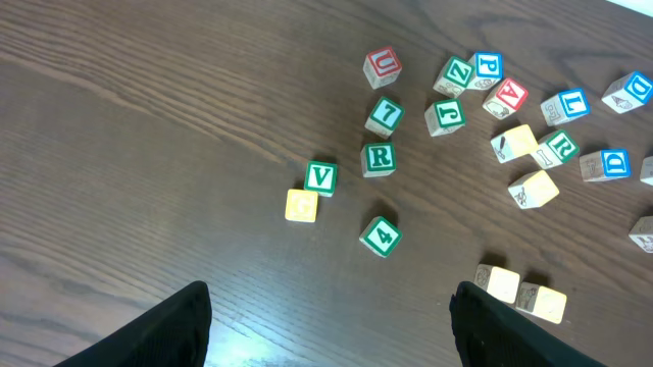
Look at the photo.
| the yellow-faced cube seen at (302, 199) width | 29 millimetres. |
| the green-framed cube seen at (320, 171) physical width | 31 millimetres. |
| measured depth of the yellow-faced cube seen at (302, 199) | 332 millimetres. |
